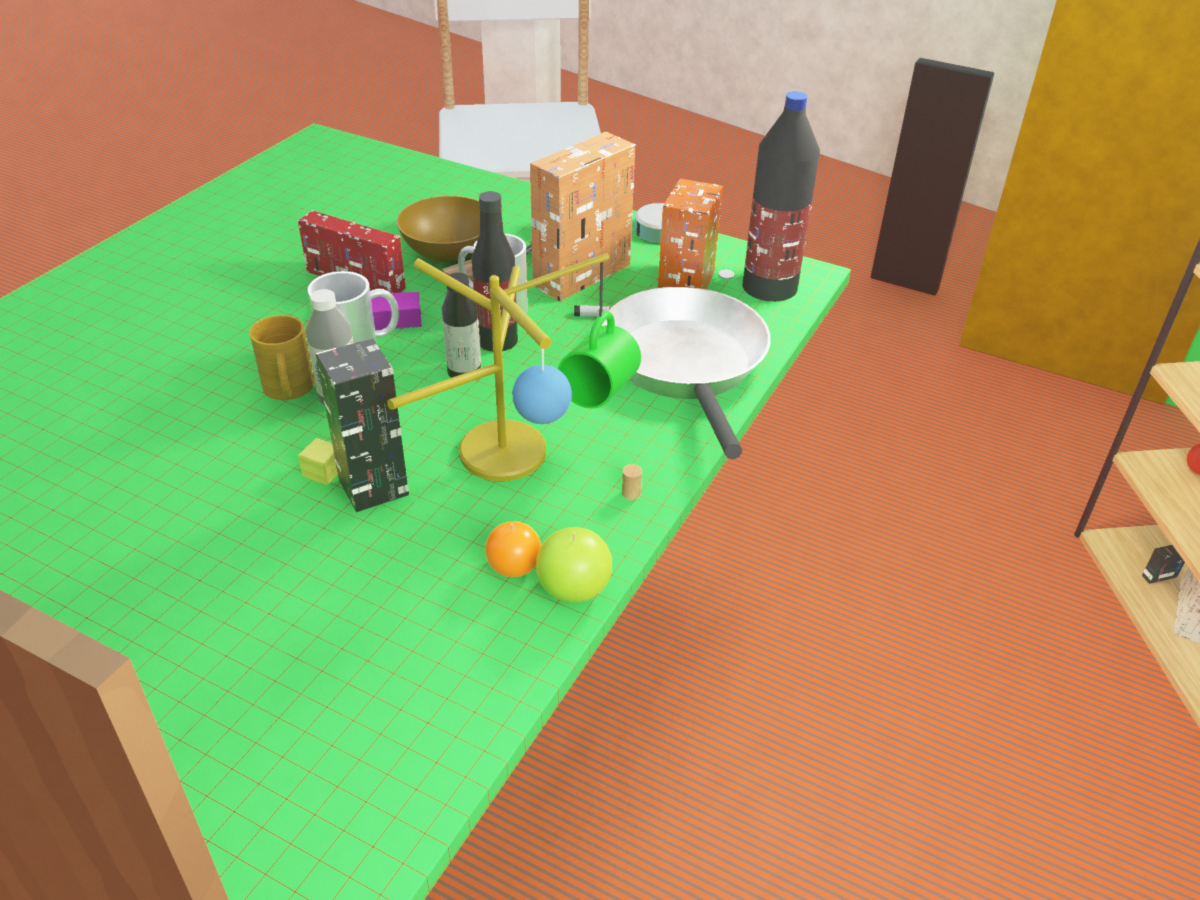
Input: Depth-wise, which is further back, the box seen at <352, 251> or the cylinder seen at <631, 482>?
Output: the box
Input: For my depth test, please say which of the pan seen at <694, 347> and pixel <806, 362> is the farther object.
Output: pixel <806, 362>
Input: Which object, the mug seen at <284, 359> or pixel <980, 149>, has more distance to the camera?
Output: pixel <980, 149>
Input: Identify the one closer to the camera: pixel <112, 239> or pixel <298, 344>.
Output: pixel <298, 344>
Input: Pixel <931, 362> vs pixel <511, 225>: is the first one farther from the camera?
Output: yes
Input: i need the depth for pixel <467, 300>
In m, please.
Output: 1.45 m
